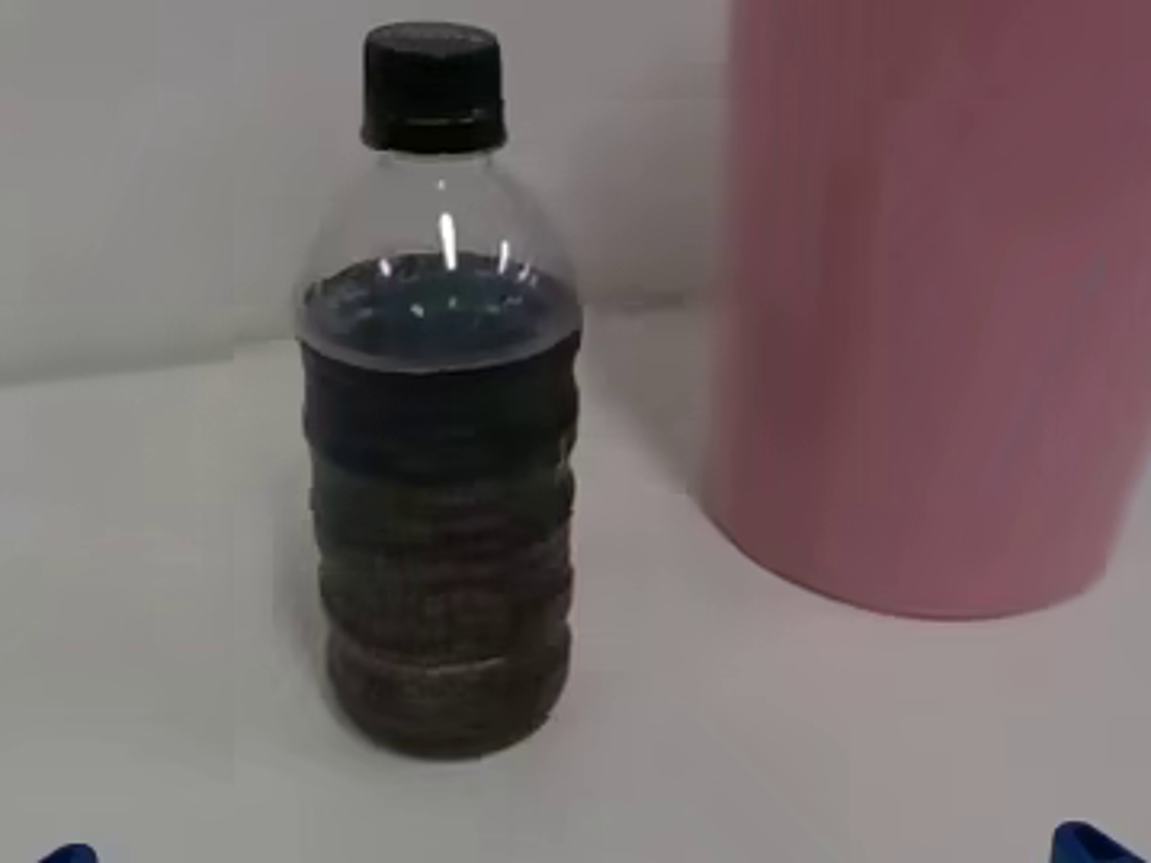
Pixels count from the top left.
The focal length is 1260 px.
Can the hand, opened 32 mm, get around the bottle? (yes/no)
no
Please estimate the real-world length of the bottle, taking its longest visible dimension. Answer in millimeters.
185 mm
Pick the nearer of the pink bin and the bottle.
the bottle
